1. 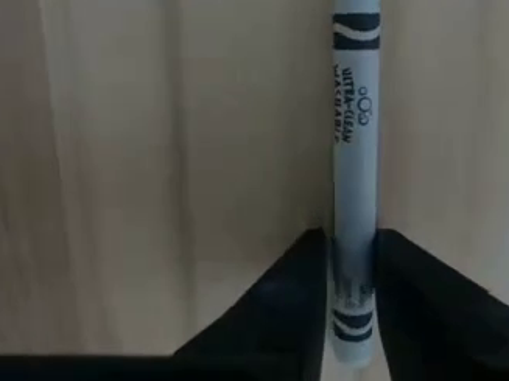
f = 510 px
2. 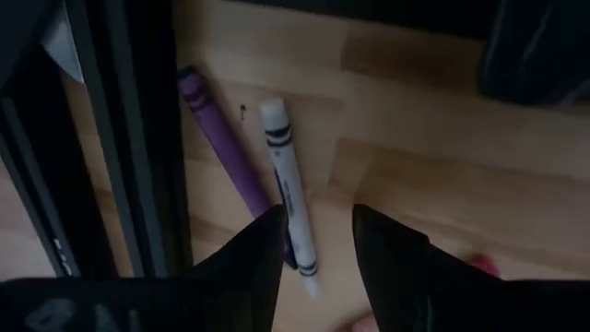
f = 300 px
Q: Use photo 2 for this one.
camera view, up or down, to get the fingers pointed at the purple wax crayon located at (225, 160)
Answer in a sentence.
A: In the wrist camera frame, the gripper points at the purple wax crayon located at (225, 160) by going up.
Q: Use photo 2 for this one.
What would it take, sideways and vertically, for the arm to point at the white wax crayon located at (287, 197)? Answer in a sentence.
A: The in-plane displacement between the gripper axis and the white wax crayon located at (287, 197) amounts to 1.3 cm left and 0.9 cm up.
